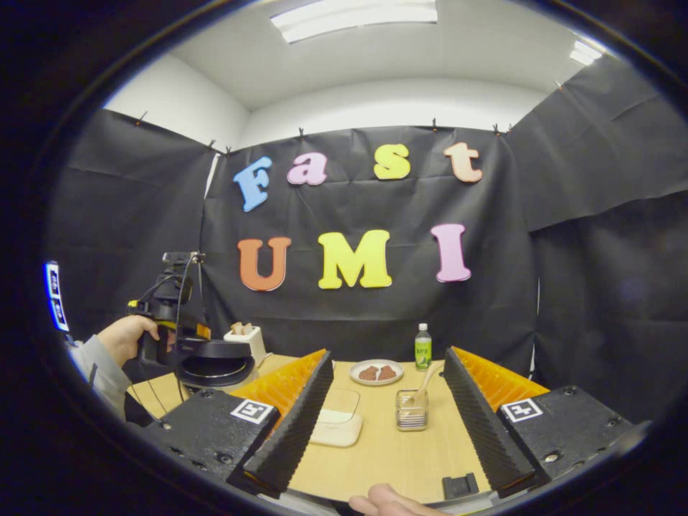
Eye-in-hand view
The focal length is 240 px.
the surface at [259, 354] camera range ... 86.4 centimeters
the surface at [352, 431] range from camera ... 36.8 centimeters
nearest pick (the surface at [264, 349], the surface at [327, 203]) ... the surface at [264, 349]
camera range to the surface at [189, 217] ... 107.8 centimeters
